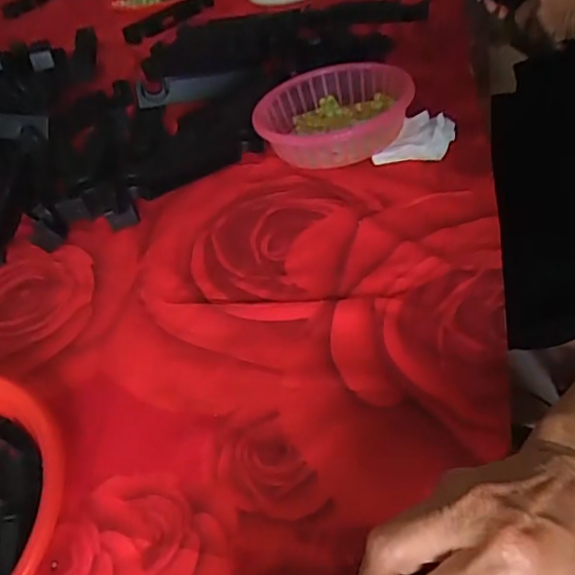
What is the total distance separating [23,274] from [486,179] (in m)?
0.446

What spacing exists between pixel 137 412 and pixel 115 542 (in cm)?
9.6

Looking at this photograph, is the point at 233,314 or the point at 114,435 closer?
the point at 114,435

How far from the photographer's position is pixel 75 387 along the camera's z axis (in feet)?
1.485

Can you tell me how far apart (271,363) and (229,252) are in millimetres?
146

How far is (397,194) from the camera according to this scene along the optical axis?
0.570 metres

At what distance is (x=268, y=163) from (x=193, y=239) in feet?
0.457

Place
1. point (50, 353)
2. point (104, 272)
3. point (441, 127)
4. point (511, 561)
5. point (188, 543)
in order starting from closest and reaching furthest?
1. point (511, 561)
2. point (188, 543)
3. point (50, 353)
4. point (104, 272)
5. point (441, 127)

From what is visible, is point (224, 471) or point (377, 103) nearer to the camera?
point (224, 471)

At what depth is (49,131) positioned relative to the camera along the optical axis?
0.701 m

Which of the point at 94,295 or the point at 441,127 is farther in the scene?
the point at 441,127

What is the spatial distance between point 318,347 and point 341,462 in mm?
100

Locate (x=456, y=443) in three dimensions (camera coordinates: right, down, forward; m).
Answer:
(0.104, 0.096, 0.365)

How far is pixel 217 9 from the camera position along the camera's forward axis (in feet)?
3.593

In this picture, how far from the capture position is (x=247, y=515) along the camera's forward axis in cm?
35.5

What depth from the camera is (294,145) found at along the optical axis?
23.81 inches

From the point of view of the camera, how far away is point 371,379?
413 mm

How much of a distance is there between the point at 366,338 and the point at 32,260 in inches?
13.49

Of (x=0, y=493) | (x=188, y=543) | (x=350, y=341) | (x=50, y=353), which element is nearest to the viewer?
(x=188, y=543)

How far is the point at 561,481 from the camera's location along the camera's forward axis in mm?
282

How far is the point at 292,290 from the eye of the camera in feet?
1.642

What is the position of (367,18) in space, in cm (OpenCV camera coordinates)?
(11.8, -39.6, 88.9)

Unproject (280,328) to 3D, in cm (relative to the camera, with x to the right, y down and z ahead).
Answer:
(-0.5, 3.2, 46.9)
